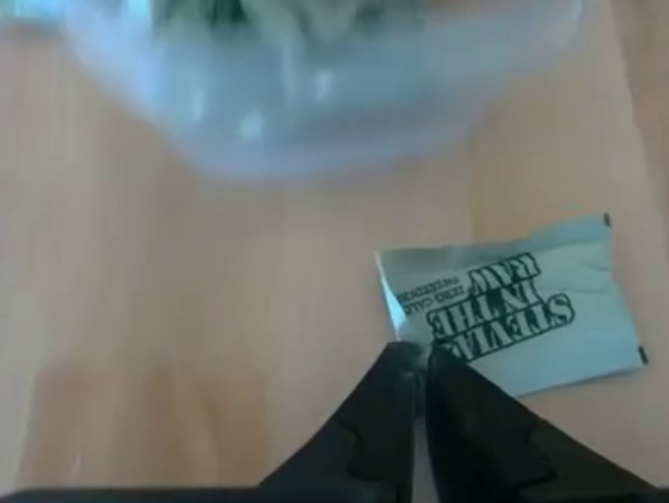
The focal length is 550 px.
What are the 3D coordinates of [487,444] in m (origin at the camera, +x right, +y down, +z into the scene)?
(0.019, 0.024, 0.066)

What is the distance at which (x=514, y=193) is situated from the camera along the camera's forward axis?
11.3cm

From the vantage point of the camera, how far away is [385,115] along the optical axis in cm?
11.8

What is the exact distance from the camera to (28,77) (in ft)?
0.378

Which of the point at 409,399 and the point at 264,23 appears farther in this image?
the point at 264,23

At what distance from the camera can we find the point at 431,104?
11.9 cm

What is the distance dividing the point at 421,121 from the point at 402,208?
0.021 meters

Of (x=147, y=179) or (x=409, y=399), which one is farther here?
(x=147, y=179)

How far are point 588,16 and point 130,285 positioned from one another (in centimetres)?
11.8

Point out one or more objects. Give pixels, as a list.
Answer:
- bin (315, 50)

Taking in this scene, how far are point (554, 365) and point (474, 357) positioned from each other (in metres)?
0.015

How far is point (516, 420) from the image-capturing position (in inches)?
2.83

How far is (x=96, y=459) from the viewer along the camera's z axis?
9.1cm

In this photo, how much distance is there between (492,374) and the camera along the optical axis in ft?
0.329

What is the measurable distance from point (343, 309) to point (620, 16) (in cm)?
9.8

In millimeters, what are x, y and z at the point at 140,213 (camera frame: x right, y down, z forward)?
(-36, -7, 107)

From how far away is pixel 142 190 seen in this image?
0.108m
